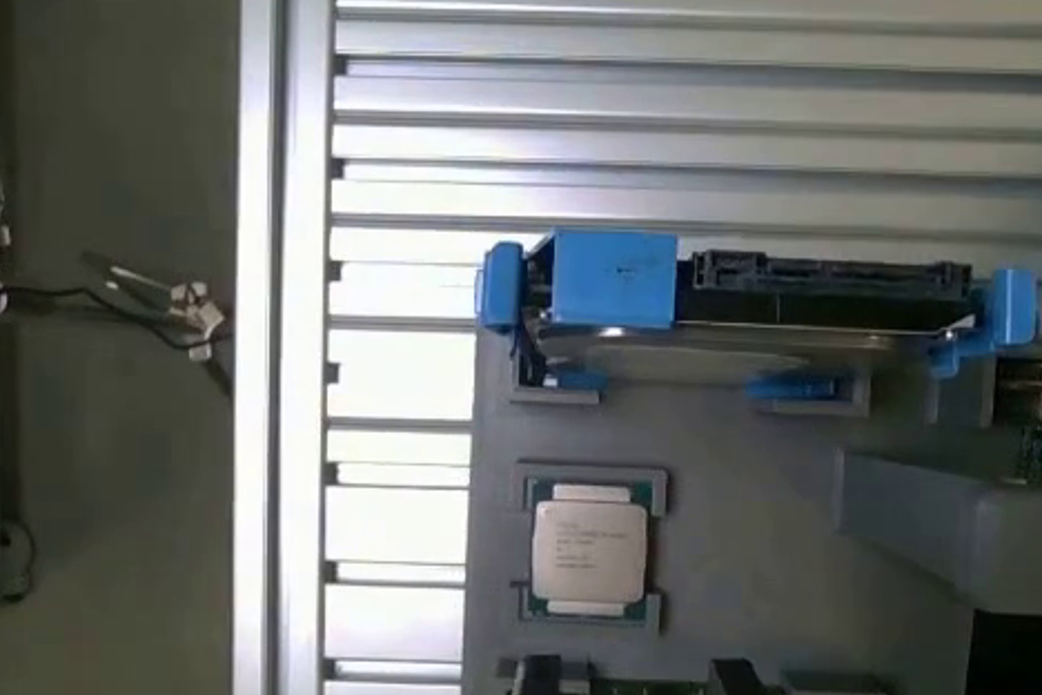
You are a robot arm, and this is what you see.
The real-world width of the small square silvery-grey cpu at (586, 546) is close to 42 millimetres.
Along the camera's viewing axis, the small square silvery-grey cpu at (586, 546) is 327 millimetres out.
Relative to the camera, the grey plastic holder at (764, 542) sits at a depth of 340 millimetres.
